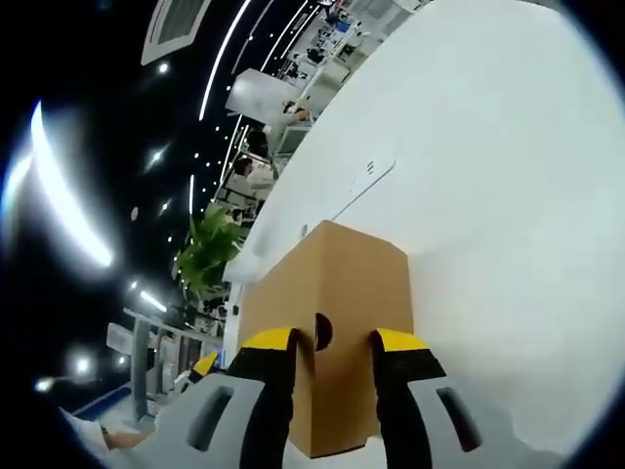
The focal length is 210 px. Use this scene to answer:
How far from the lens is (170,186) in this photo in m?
3.684

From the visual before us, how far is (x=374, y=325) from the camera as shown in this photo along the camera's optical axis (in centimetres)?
11.9

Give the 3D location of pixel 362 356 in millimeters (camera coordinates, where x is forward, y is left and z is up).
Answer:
(105, -21, -69)

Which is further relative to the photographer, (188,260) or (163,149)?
(163,149)

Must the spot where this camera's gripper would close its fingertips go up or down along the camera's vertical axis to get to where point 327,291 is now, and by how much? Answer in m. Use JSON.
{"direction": "up", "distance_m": 0.025}

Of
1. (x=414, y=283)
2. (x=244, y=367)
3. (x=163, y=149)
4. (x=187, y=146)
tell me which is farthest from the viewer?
(x=187, y=146)

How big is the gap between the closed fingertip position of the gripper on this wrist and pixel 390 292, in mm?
41

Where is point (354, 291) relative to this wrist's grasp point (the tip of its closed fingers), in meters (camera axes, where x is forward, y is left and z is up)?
(-0.004, -0.006, 0.022)

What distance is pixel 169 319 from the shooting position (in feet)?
6.758

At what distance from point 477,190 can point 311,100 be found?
297.3cm

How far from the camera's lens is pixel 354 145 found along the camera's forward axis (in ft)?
1.183

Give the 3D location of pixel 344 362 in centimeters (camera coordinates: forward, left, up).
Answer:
(9.7, -1.0, -6.9)

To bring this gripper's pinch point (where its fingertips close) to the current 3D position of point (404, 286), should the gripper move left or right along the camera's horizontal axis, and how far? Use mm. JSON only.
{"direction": "right", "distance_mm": 53}

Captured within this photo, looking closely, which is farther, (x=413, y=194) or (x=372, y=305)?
(x=413, y=194)

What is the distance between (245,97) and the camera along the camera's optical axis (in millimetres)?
4229

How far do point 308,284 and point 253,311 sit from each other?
0.144m

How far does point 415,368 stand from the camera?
6.6 cm

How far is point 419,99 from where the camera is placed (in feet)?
0.726

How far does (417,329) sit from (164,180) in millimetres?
5099

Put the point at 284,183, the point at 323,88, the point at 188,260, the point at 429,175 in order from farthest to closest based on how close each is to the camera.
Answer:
the point at 323,88 > the point at 284,183 > the point at 188,260 > the point at 429,175

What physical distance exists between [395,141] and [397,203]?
10.2 centimetres

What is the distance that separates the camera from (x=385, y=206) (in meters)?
0.232

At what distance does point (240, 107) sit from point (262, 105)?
1.989 ft

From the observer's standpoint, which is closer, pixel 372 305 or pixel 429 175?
pixel 372 305

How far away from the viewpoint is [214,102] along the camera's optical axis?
12.047 feet

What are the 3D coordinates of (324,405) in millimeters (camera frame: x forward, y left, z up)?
(80, 1, -87)

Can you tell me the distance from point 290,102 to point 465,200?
5.881 metres
